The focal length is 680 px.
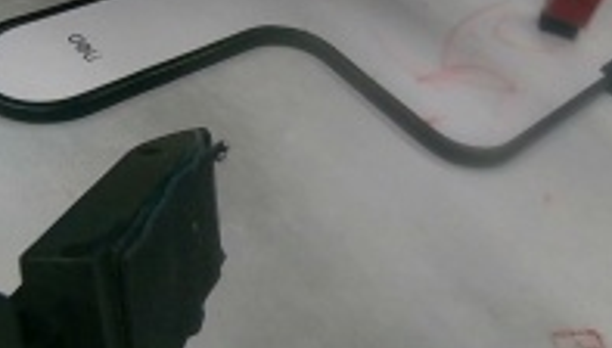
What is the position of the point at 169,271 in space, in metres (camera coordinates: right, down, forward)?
(-0.016, 0.011, 0.082)

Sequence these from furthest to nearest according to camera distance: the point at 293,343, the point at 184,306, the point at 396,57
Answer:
the point at 396,57
the point at 293,343
the point at 184,306

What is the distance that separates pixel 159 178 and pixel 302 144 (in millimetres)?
112

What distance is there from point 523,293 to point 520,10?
0.125m

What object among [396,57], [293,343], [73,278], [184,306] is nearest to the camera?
[73,278]

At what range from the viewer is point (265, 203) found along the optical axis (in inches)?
7.07

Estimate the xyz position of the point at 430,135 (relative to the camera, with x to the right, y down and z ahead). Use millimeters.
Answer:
(37, -12, 198)

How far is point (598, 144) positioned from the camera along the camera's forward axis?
0.692ft

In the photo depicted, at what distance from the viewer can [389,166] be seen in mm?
193

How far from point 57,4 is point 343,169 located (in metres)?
0.107

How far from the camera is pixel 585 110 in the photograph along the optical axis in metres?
0.221

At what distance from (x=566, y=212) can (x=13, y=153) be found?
15.0 centimetres

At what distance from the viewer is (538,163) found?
7.94 inches

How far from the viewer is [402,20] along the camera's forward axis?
0.768 feet

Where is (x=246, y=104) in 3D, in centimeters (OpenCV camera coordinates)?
(-1.7, -2.1, 20.3)

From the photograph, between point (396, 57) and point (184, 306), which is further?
point (396, 57)

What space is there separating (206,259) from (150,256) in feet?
0.067

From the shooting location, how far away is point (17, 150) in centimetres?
18.2

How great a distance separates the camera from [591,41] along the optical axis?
242 mm

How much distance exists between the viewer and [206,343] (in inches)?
6.00

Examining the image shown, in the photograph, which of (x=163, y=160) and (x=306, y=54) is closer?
(x=163, y=160)

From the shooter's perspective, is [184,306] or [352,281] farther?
[352,281]

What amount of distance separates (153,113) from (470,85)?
0.323 ft
